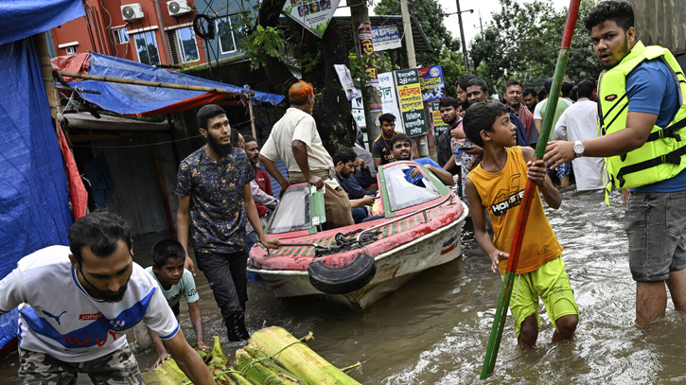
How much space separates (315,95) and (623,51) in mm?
7521

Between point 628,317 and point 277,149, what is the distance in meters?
4.05

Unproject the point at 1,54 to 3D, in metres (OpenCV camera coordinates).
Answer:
(-3.23, -1.31, 5.12)

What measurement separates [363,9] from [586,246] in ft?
21.6

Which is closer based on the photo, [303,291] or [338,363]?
[338,363]

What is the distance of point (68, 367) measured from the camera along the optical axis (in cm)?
282

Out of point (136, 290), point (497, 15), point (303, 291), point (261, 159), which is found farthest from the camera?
point (497, 15)

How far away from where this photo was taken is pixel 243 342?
5.07 metres

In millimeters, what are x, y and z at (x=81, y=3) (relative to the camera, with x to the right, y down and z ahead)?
(-2700, -1957, 5590)

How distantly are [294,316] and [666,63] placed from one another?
4.27m

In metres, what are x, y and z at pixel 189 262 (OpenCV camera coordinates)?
(-1.28, 0.58, 4.52)

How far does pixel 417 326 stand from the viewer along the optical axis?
496 cm

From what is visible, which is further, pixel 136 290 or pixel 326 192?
pixel 326 192

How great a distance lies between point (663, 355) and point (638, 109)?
1.49 m

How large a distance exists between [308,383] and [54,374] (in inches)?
54.2

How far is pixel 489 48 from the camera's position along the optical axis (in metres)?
35.5

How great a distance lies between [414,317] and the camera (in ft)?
17.1

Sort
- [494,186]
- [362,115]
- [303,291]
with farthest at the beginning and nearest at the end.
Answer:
[362,115] > [303,291] > [494,186]

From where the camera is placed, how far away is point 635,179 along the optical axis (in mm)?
3121

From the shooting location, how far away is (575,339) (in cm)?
381

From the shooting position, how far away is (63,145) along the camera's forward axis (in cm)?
552

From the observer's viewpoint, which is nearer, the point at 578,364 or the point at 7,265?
the point at 578,364

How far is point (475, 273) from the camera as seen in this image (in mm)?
6324
